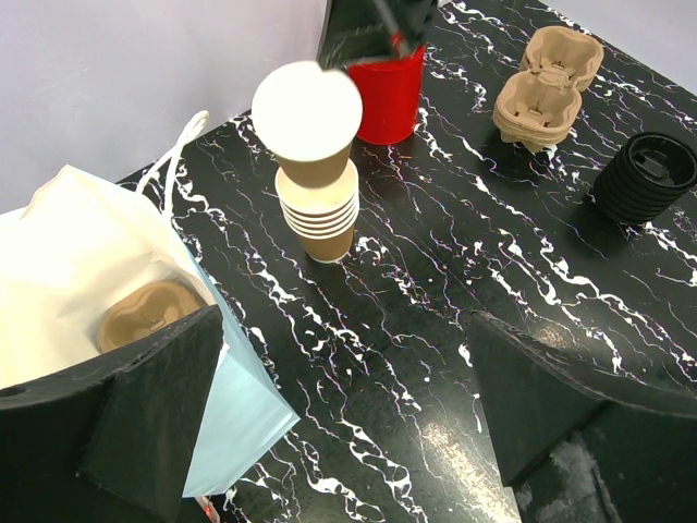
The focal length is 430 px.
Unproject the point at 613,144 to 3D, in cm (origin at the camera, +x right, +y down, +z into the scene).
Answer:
(39.4, -18.1, 62.9)

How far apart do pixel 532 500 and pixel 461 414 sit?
0.400 meters

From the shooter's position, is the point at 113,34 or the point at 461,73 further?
the point at 461,73

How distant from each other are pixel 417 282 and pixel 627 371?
0.856 ft

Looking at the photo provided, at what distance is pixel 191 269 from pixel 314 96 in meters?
0.172

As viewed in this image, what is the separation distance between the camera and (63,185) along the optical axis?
317mm

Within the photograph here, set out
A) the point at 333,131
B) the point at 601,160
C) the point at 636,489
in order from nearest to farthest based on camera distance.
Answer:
1. the point at 636,489
2. the point at 333,131
3. the point at 601,160

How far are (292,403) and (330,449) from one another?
6.6 centimetres

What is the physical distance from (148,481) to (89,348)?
40.5cm

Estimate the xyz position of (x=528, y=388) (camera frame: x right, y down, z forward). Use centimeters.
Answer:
(4.2, 2.9, 9.9)

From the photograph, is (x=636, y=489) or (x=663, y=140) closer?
(x=636, y=489)

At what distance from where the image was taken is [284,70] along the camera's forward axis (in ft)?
1.135

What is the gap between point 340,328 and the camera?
0.523 m

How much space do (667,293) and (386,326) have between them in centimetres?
35.2

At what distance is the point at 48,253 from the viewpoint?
341 millimetres

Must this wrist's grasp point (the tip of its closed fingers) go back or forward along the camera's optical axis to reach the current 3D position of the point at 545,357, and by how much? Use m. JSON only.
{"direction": "back", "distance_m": 0.051}

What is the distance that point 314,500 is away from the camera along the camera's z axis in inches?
17.35

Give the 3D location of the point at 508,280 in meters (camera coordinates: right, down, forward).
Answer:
(0.201, 0.019, 0.541)

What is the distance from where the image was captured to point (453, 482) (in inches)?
17.42

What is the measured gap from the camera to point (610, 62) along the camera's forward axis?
70.7cm

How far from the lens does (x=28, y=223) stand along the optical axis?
0.312 metres

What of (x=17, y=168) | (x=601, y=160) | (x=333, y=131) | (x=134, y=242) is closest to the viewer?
(x=333, y=131)

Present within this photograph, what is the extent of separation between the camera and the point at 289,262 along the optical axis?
1.862 ft

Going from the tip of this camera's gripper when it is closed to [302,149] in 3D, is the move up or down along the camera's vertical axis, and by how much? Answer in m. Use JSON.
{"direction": "up", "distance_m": 0.110}

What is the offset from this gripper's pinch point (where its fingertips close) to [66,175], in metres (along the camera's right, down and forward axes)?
(-0.211, -0.086, 0.166)

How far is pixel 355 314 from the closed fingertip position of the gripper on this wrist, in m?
0.384

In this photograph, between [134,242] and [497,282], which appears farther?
[497,282]
